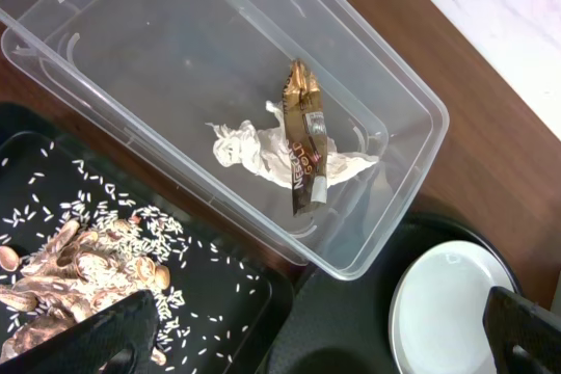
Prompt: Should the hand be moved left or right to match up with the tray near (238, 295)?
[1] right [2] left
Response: [2] left

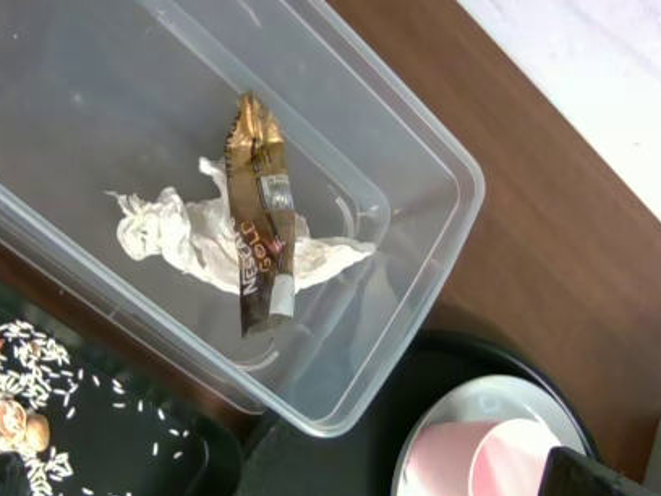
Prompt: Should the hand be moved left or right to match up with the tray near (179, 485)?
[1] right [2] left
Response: [2] left

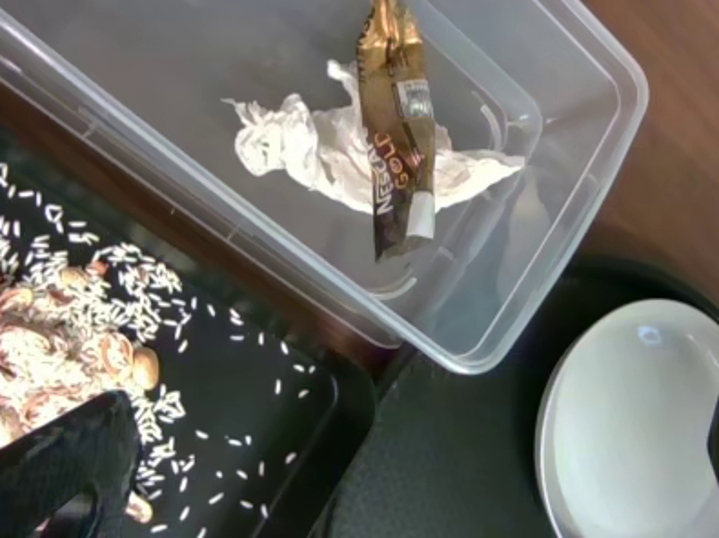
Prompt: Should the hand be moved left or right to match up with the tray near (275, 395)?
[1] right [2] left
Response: [2] left

